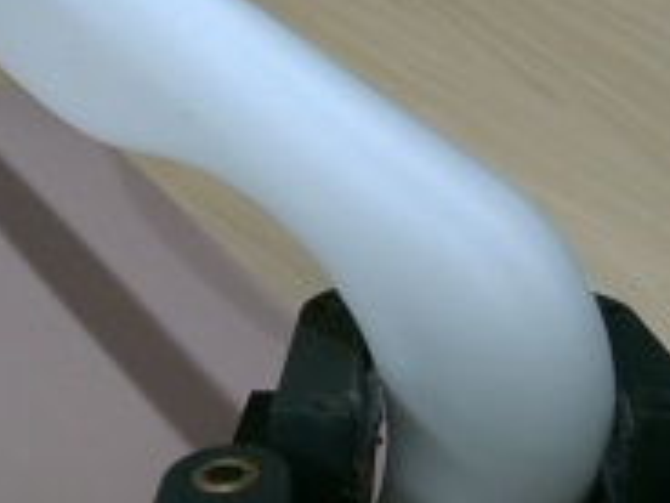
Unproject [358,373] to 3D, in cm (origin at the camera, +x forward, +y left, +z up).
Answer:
(8.4, -0.3, -1.3)

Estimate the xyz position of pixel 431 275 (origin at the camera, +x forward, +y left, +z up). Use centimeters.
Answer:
(7.7, -1.0, -0.2)

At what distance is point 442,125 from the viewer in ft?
1.383

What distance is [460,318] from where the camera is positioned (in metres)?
0.076

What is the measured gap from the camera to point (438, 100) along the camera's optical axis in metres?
0.431

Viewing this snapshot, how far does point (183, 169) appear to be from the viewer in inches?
17.09

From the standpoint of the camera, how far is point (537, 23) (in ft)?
1.474

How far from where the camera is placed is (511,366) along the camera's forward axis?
0.246 feet

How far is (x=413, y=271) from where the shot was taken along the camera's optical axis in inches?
3.04

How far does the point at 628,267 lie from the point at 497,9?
0.184 meters

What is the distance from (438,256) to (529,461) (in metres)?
0.023

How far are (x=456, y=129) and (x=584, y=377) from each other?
13.90 inches

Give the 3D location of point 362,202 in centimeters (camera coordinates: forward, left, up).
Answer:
(7.9, -0.3, 0.5)

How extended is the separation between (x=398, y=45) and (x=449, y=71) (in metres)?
0.037

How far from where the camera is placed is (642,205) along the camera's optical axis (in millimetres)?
373

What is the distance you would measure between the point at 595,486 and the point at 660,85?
37.7cm

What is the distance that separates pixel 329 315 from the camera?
0.096 meters
